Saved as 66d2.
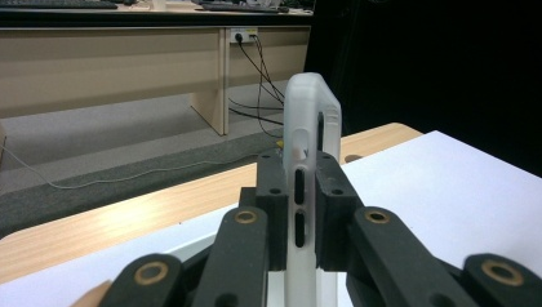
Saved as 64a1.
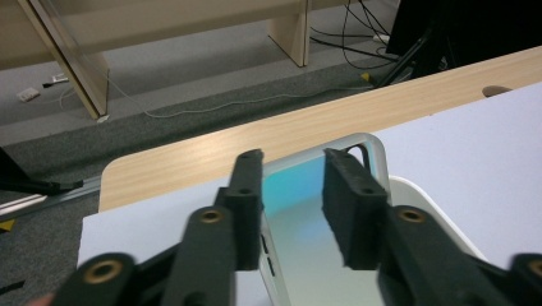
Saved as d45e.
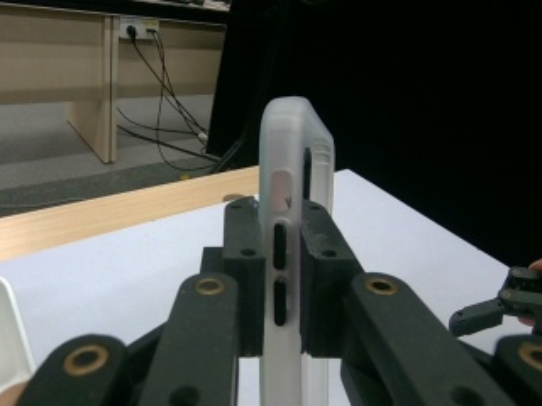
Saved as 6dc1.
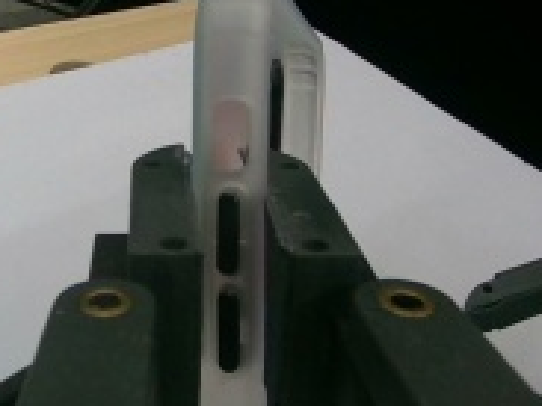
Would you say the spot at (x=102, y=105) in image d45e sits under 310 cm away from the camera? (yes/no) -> yes
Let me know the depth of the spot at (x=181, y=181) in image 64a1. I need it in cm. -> 31.8 cm
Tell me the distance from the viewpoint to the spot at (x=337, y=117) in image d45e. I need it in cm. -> 132.2 cm
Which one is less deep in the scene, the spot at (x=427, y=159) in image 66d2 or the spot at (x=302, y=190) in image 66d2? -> the spot at (x=302, y=190) in image 66d2
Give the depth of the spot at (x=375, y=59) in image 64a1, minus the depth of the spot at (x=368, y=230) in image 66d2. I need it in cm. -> 169.2 cm
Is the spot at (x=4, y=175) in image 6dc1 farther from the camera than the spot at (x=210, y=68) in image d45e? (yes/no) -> no
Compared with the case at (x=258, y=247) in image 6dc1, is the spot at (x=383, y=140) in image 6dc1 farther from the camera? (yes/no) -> yes
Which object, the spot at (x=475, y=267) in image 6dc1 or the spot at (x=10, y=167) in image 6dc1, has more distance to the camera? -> the spot at (x=475, y=267) in image 6dc1
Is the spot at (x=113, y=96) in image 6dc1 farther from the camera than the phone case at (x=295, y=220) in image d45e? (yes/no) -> yes
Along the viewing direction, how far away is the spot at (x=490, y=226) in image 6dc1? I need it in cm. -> 45.9 cm
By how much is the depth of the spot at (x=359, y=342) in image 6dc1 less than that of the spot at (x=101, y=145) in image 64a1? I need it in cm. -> 128.8 cm
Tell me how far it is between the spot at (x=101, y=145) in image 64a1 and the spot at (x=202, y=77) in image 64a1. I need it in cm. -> 71.7 cm
